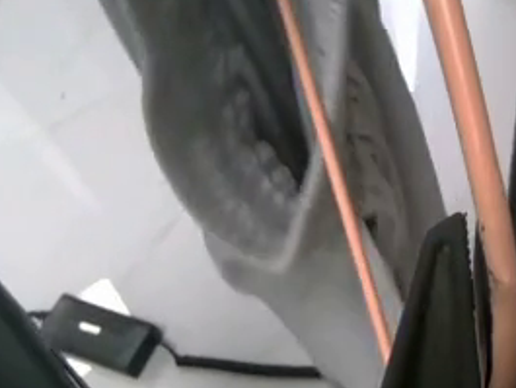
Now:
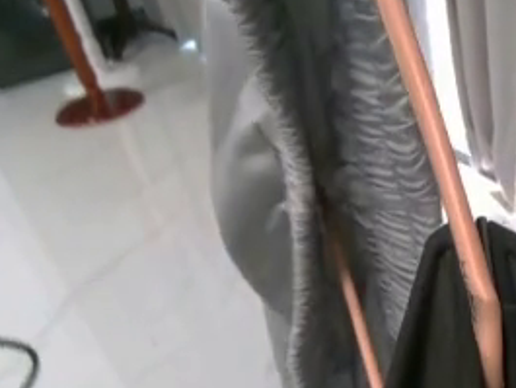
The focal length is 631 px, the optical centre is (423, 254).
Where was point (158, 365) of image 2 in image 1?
[73, 117]
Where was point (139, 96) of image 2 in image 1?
out of view
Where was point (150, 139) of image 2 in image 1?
out of view
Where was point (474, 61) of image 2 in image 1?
out of view
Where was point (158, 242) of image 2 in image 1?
out of view
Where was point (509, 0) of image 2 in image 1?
out of view
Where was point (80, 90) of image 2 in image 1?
out of view
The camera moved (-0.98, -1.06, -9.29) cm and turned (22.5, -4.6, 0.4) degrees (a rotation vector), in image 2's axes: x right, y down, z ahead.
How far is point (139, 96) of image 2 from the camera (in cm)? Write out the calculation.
Same point in image 1: out of view, so can't triangulate
Estimated depth ≈ 292.2 cm
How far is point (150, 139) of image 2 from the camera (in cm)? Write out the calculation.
Same point in image 1: out of view, so can't triangulate
Estimated depth ≈ 257.7 cm
